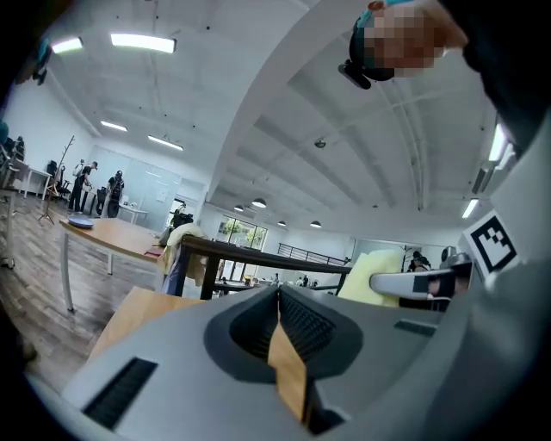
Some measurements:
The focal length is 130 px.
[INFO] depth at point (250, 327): 6 cm.
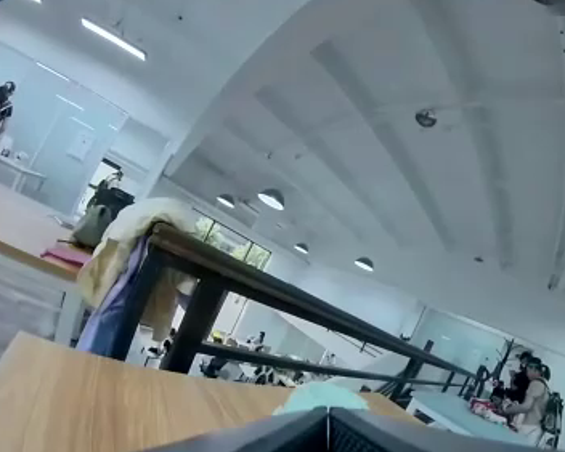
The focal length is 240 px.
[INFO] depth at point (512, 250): 356 cm.
